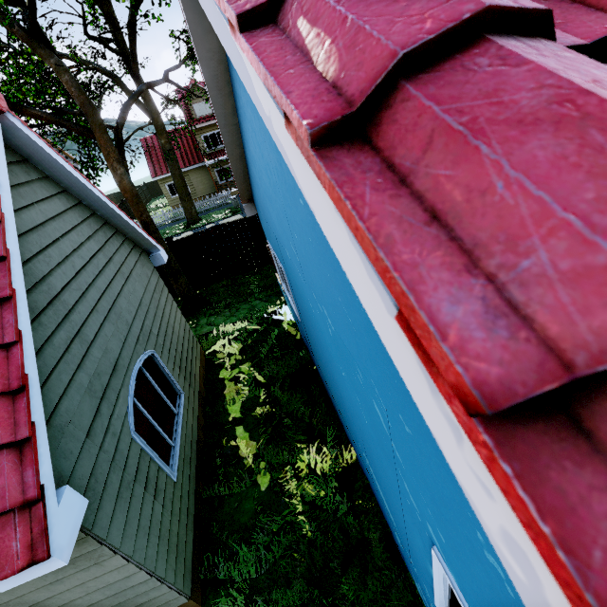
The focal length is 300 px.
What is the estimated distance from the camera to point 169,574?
3979 millimetres

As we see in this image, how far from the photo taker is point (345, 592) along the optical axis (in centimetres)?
407

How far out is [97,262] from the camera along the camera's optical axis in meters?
5.11

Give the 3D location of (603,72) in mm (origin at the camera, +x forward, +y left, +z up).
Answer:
(417, -412, 317)

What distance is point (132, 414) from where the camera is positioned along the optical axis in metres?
4.43

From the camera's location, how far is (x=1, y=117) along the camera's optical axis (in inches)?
144

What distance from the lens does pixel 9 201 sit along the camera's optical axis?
319 cm

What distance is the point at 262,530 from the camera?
5.09 meters

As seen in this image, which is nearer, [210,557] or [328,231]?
[328,231]

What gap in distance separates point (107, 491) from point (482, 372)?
4475mm

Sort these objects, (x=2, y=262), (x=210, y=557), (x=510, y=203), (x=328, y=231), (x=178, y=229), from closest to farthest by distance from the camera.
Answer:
(x=510, y=203), (x=328, y=231), (x=2, y=262), (x=210, y=557), (x=178, y=229)

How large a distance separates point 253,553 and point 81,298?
4646 millimetres

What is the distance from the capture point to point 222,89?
378 centimetres

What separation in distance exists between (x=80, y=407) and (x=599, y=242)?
4.51m

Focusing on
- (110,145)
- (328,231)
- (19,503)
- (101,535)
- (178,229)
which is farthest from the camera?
(178,229)

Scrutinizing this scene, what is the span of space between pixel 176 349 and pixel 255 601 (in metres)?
4.87

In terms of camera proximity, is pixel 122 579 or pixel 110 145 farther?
pixel 110 145

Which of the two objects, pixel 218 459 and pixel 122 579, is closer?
pixel 122 579

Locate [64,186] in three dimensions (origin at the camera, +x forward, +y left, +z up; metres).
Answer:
(4.91, 3.88, 1.90)

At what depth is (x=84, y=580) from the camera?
3.35 metres

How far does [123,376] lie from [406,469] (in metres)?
4.25

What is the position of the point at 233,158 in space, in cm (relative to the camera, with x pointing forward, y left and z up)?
(557, 128, 265)

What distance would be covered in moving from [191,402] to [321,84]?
23.9 ft
